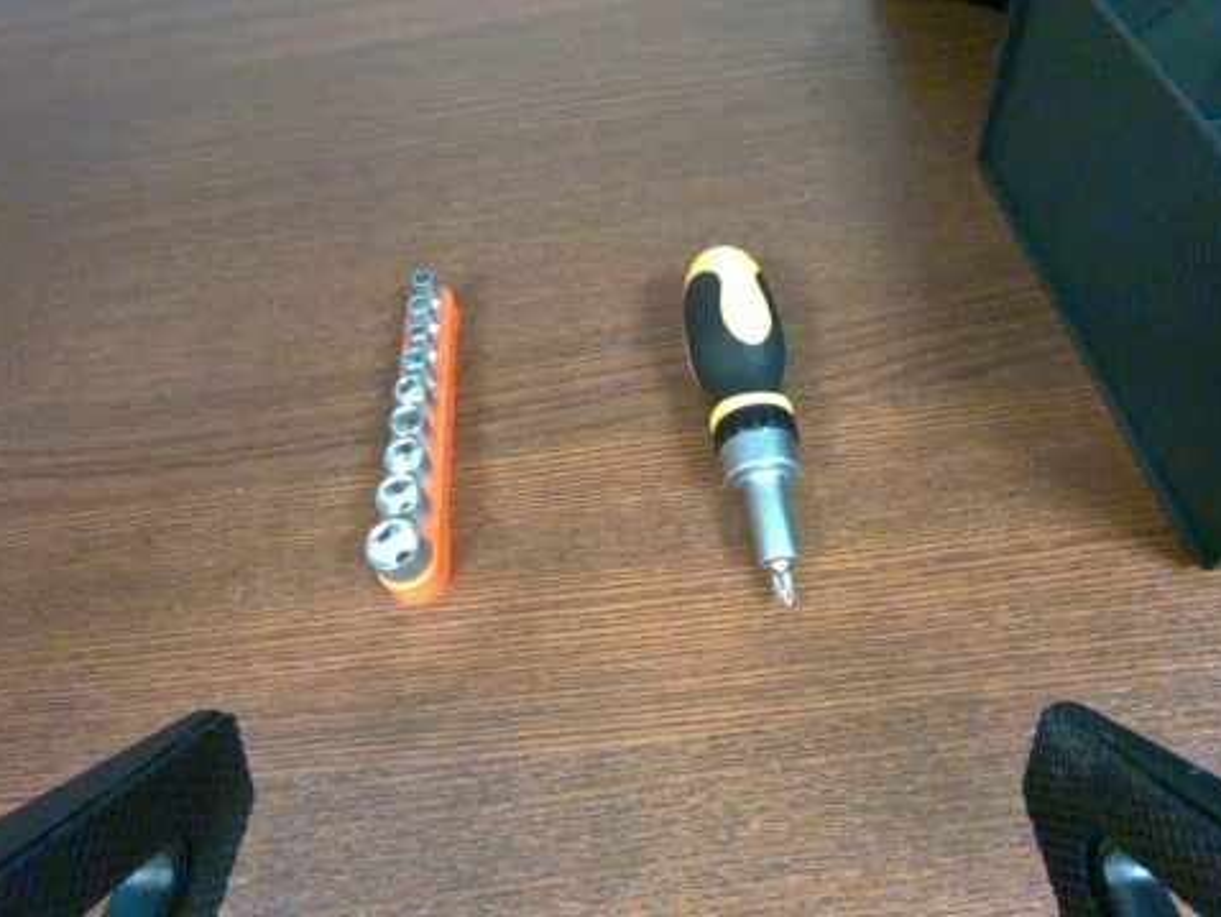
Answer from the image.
Q1. Do you know how wide the yellow-and-black screwdriver is?
[A] 6.2 centimetres
[B] 2.3 centimetres
[C] 3.8 centimetres
A1. B

Q2. How far off is the yellow-and-black screwdriver from whoever took this picture?
[A] 47.5 centimetres
[B] 24.7 centimetres
A2. B

